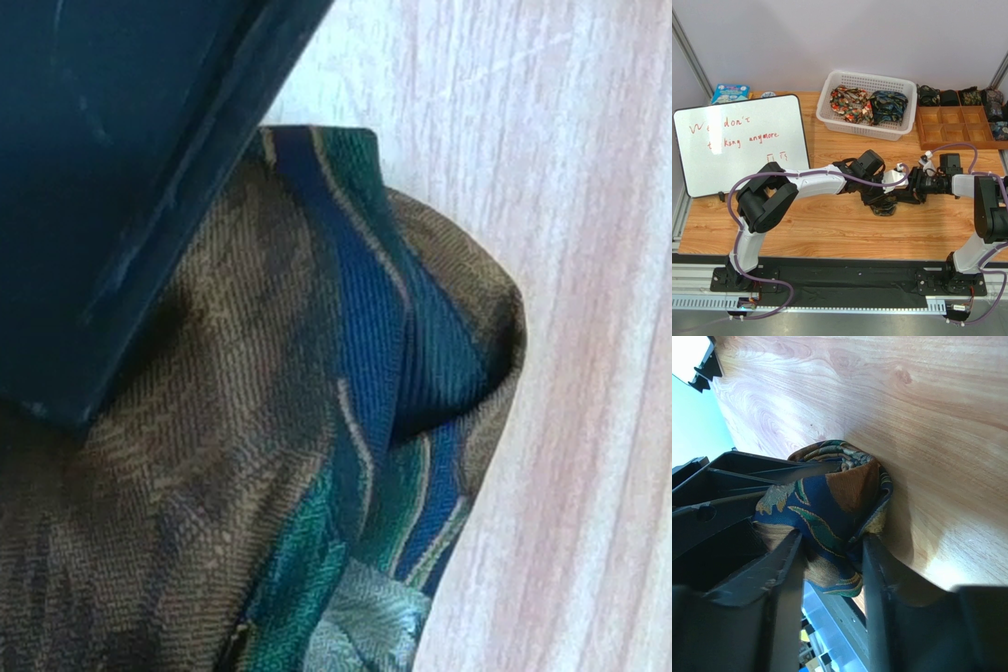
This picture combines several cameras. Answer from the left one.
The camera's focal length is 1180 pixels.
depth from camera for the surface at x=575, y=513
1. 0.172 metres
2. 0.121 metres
1
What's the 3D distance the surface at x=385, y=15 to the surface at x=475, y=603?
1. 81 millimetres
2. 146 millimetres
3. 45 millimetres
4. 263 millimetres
1
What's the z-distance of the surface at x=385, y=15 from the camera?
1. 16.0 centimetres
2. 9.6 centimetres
1
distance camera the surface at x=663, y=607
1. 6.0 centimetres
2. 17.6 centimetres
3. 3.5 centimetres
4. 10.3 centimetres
2
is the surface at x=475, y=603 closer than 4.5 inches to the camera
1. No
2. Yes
1
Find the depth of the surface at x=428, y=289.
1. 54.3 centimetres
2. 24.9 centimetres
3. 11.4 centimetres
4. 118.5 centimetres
3
